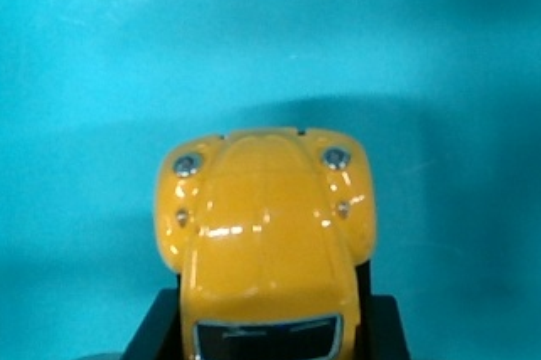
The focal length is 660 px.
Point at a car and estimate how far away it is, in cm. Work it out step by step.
Position in the image: (265, 212)
Opposite edges: (181, 315), (359, 315)
Size in the image = 359 - 181 = 178 px
True size ≈ 3.7 cm
Depth = focal length · true size / size in the image = 660 · 3.7 / 178 = 13.7 cm
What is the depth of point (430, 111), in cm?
19.8
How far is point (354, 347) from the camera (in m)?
0.135
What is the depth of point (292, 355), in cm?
13.1
